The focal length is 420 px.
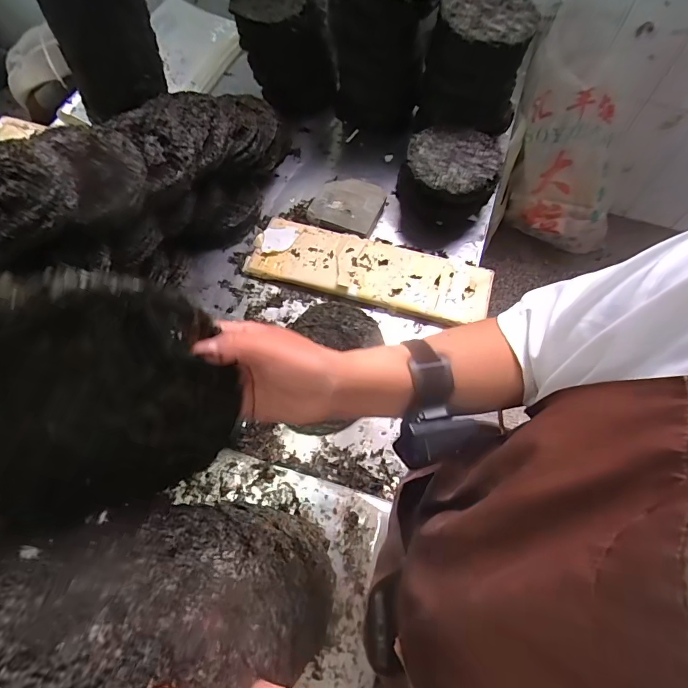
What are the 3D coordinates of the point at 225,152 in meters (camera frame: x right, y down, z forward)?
(-0.232, -0.375, 0.817)

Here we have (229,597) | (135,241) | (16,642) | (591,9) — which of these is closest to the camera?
(16,642)

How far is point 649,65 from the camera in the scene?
127.6 centimetres

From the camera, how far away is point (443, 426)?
33.9cm

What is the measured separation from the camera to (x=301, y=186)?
100.6 centimetres

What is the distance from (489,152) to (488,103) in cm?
22.9

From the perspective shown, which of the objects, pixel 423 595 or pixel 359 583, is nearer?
pixel 423 595

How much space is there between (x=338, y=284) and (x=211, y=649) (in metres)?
0.67

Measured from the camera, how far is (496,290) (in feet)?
5.56

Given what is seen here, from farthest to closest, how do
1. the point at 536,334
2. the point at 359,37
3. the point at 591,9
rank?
the point at 591,9 > the point at 359,37 > the point at 536,334

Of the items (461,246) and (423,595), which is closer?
(423,595)

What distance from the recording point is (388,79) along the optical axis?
3.197ft

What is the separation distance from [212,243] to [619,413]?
2.761 feet

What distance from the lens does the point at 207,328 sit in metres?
0.29

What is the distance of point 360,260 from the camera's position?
89.0cm

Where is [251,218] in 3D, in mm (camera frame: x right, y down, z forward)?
(-209, -283, 937)

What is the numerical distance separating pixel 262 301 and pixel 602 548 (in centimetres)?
76.7

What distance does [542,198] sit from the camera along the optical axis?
59.05 inches

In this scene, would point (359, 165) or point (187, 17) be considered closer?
point (359, 165)

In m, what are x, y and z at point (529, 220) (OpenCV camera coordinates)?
(0.694, -0.464, 1.564)

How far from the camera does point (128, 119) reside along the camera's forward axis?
72.8cm

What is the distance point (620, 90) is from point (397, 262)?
3.531 feet

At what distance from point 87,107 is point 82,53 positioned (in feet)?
0.53
